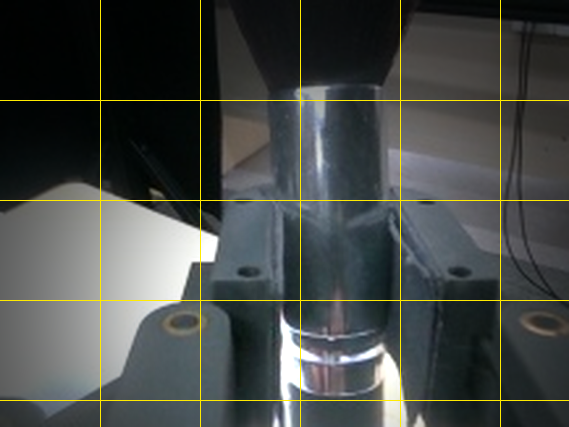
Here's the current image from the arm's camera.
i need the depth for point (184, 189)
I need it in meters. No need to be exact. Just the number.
1.5
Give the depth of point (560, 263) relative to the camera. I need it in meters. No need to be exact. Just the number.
1.5
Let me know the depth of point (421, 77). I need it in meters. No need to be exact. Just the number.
1.4
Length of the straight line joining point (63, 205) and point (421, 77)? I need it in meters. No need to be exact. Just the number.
1.0
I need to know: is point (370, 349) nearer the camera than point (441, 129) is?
yes
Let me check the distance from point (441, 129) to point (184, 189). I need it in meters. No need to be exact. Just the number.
0.7
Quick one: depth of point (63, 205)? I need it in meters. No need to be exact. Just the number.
0.6
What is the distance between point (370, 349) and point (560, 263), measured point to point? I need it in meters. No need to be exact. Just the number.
1.5
